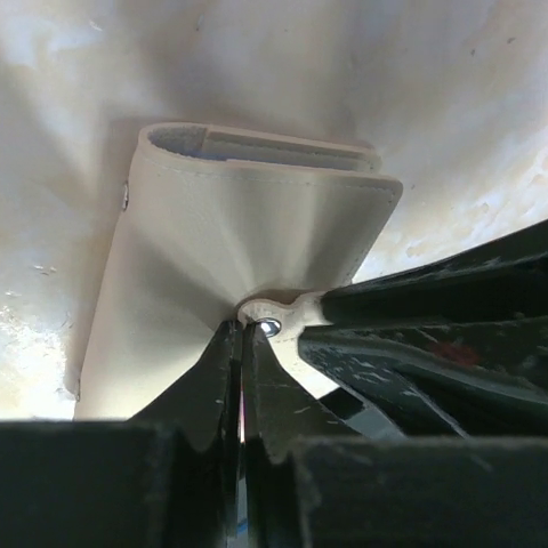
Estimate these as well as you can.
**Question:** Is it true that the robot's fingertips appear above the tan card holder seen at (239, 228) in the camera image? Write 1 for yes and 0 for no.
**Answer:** 0.

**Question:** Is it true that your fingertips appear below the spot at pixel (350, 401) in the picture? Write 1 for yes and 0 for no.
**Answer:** 0.

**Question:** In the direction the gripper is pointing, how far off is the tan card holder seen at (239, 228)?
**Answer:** About 0.007 metres, forward only.

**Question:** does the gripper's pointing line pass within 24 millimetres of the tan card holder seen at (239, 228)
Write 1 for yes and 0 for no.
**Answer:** 0

